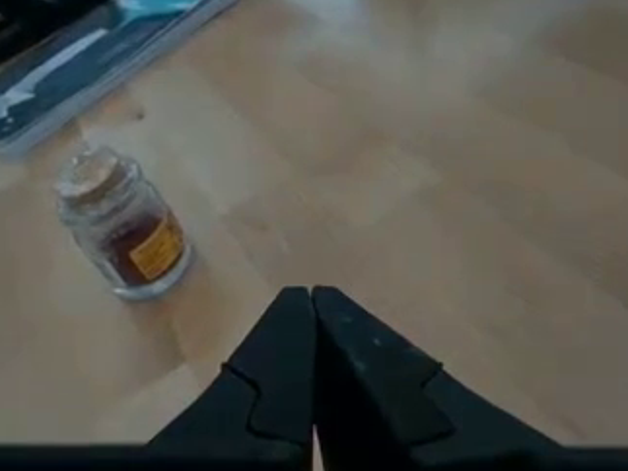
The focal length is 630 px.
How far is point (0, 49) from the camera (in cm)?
58.4
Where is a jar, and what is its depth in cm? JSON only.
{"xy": [117, 217], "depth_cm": 25.5}
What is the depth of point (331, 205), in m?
0.278
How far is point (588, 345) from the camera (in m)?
0.190
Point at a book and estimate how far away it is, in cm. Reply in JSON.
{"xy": [57, 80], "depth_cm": 47.4}
